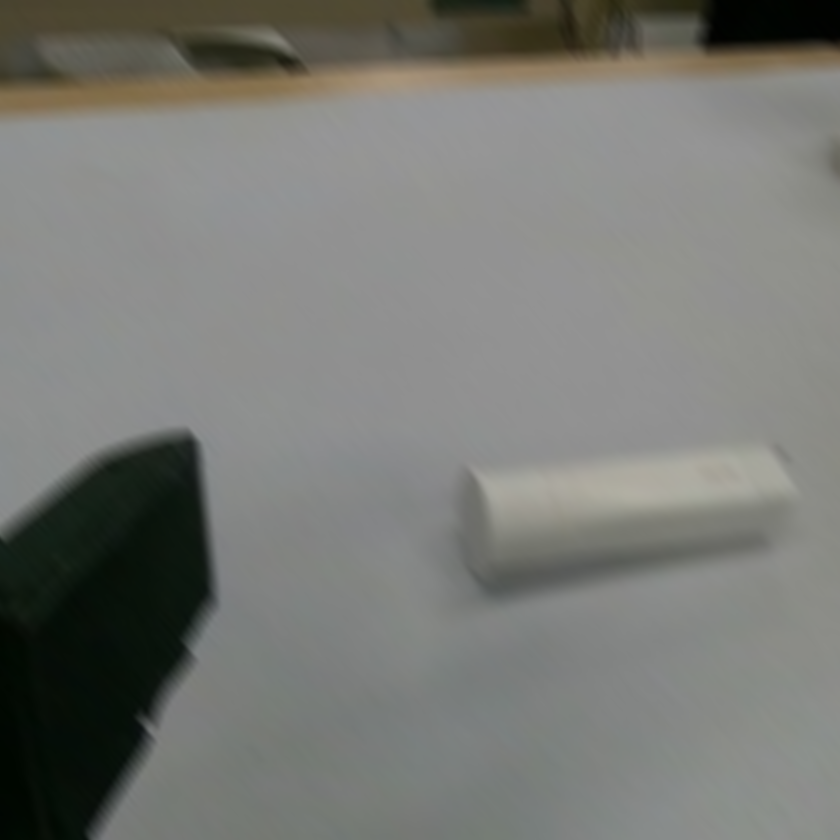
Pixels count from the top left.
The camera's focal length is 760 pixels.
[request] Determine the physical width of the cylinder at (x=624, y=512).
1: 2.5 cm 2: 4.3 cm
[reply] 1: 2.5 cm
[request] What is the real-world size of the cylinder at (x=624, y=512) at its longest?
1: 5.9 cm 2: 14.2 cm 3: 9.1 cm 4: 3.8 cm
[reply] 3: 9.1 cm
